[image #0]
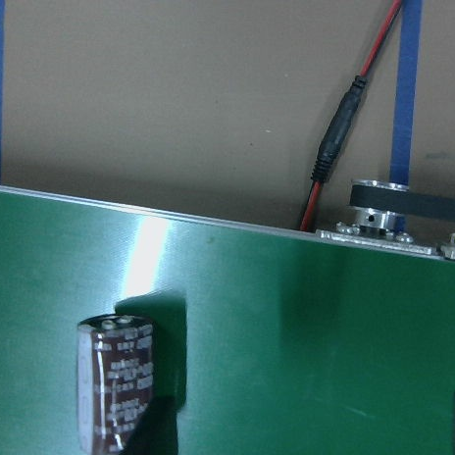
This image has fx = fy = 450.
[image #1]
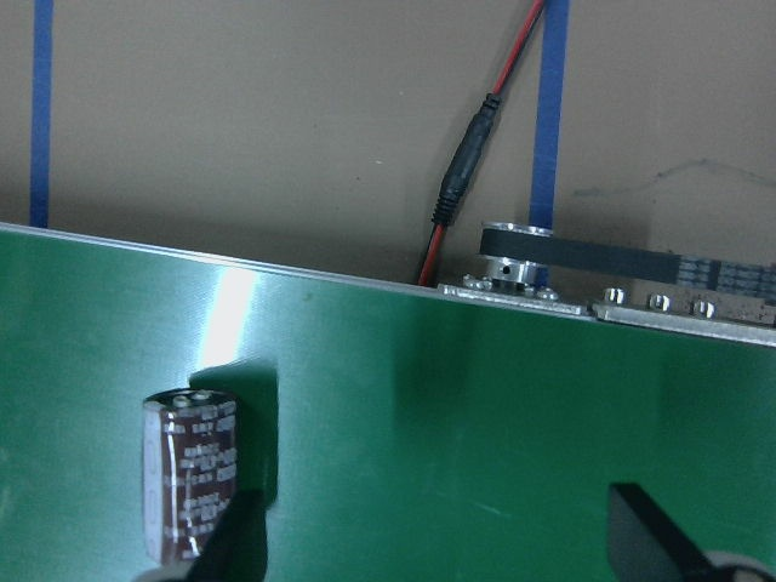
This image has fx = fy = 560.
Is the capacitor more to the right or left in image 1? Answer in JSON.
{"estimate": "left"}
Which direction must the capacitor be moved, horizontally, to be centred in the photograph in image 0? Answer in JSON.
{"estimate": "right"}
